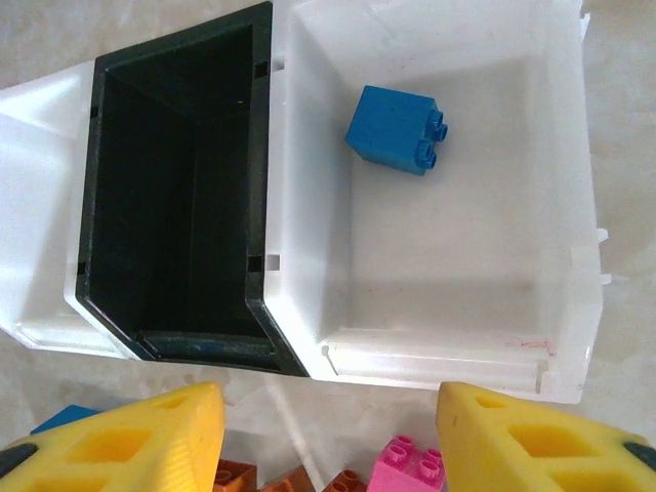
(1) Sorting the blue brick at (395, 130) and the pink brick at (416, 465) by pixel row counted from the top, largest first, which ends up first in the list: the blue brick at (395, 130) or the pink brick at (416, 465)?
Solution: The pink brick
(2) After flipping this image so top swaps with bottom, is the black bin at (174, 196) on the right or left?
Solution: Left
